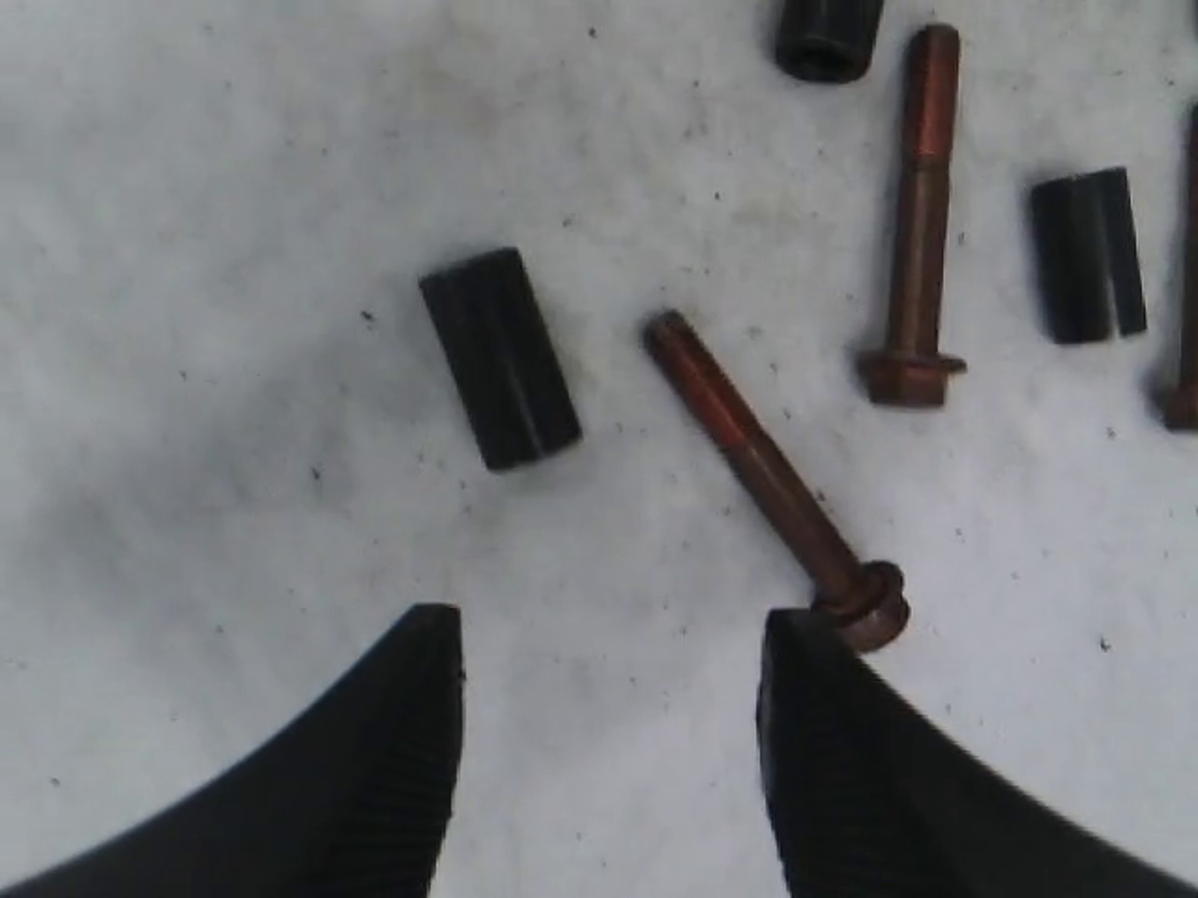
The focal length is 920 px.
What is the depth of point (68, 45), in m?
0.14
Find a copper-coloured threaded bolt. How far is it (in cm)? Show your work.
Pixel: (863, 599)
Edge pixels: (645, 339), (896, 634)
Size in pixels = sqrt((896 - 645)**2 + (634 - 339)**2) = 387 px
Physical size ~ 7.2 cm
Depth = focal length * physical size / size in pixels = 920 * 7.2 / 387 = 17.1 cm
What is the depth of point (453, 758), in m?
0.12
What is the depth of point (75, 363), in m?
0.14
